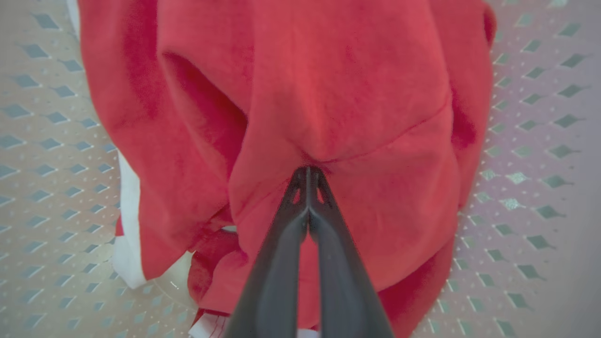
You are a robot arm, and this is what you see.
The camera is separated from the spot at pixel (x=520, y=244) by 8.8cm.
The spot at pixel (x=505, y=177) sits 9.9cm from the camera.
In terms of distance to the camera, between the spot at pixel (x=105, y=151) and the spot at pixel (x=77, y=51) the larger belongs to the spot at pixel (x=105, y=151).
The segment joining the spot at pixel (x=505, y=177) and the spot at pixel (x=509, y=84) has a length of 4.2cm.
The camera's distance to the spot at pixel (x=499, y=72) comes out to 10.3cm.
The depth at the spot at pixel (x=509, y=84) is 9.9cm.
